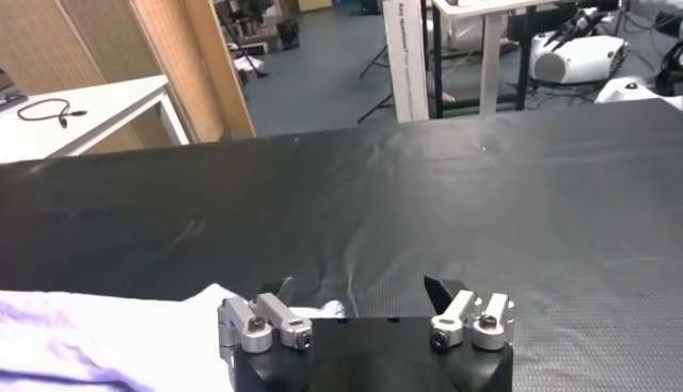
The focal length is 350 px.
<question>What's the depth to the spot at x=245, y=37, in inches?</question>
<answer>The camera is 198.9 in from the spot at x=245, y=37.</answer>
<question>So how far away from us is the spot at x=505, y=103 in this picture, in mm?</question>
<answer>Depth: 2278 mm.</answer>
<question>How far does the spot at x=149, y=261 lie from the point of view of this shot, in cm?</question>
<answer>Somewhere near 39.8 cm.</answer>
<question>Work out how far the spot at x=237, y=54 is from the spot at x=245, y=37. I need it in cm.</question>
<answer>I'd say 70.3 cm.</answer>
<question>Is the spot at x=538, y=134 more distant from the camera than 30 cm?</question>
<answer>Yes</answer>
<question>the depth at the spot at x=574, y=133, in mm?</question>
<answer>445 mm.</answer>
